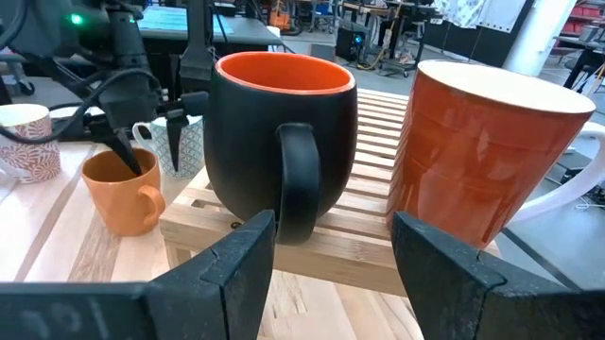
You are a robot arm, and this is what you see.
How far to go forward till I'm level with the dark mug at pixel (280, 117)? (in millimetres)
66 millimetres forward.
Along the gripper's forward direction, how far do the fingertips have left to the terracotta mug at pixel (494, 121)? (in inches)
2.4 inches along the approach axis.
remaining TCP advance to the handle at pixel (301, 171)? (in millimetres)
40 millimetres in the pointing direction.
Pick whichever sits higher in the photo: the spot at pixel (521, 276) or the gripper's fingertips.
The gripper's fingertips are higher in the photo.
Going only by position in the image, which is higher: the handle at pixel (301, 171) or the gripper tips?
In the image, the handle at pixel (301, 171) appears higher than the gripper tips.
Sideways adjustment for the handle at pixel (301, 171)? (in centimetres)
Looks like 1.3 centimetres left.
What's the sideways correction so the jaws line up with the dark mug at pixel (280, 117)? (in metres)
That's 0.025 metres left.
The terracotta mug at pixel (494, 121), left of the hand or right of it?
Right for the terracotta mug at pixel (494, 121).
